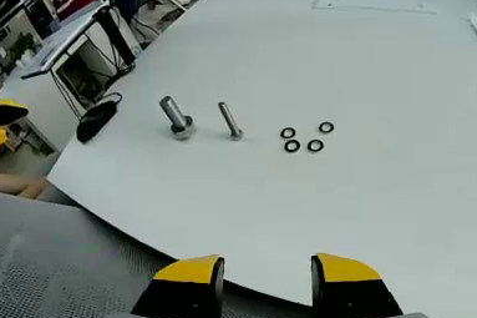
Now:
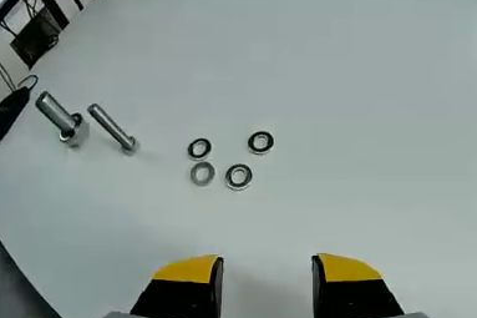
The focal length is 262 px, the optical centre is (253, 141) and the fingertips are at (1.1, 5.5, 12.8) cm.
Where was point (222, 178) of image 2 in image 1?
[305, 148]
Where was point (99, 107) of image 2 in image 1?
[225, 105]
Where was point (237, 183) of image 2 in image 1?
[315, 149]
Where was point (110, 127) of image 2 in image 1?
[229, 120]
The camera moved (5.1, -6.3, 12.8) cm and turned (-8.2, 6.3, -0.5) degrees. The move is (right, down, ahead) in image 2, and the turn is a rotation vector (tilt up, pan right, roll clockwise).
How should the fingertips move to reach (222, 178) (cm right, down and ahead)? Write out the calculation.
Match in image 1: (305, 148)
Lens distortion: small
Without the rotation = (305, 148) rotated by (8.2, -6.3, 0.5) degrees = (276, 111)
Disparity in y = 111 - 178 = -67 px
Pixels from centre = 111 - 141 = -30 px
Depth = (focal length * move down - pixels from centre * move ahead) / disparity = (262 * (-6.3) - (-30) * 12.8) / (-67) = (-1650.6 - (-384)) / (-67) = -1266.6 / (-67) = 18.9 cm
Right of the camera = (x - centre x) * depth / focal length = (222 - 253) * 18.9 / 262 = -2.2 cm
Down from the camera = (y - centre y) * depth / focal length = (178 - 141) * 18.9 / 262 = 2.7 cm
Offset = (right, down, depth) - fingertips = (-2.2, 2.7, 18.9) - (1.1, 5.5, 12.8) = (-3.3, -2.8, 6.1) cm
Between the fingers? no
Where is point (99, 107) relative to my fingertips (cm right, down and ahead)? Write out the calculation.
Match in image 1: (225, 105)
Lens distortion: too large to triangulate
Depth by eye ~ 17.8 cm
Right of the camera ~ -12.2 cm
Down from the camera ~ -2.6 cm
Offset = (right, down, depth) - fingertips = (-12.2, -2.6, 17.8) - (1.1, 5.5, 12.8) = (-13.3, -8.1, 5.0) cm
Between the fingers? no
